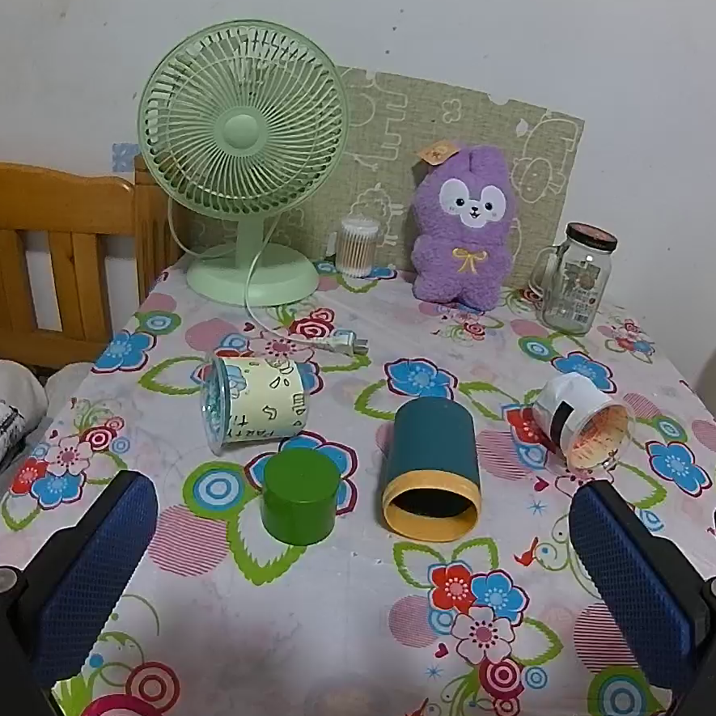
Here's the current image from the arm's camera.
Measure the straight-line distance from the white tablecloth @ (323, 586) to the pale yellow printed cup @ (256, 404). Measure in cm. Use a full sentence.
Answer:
The distance of the white tablecloth @ (323, 586) from the pale yellow printed cup @ (256, 404) is about 13.9 centimetres.
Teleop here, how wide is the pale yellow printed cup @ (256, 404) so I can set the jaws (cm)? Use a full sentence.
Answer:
Side to side, the width of the pale yellow printed cup @ (256, 404) is about 6.8 centimetres.
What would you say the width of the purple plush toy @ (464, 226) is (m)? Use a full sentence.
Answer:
The span of the purple plush toy @ (464, 226) from edge to edge is 0.129 metres.
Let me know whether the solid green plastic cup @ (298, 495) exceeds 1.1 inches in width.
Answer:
yes
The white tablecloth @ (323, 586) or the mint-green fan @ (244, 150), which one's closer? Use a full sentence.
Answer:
Out of the mint-green fan @ (244, 150) and the white tablecloth @ (323, 586), closest to the camera is the white tablecloth.
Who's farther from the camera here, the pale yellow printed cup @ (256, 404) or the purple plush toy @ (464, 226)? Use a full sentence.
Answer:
In terms of distance to the camera, between the pale yellow printed cup @ (256, 404) and the purple plush toy @ (464, 226) the larger belongs to the purple plush toy.
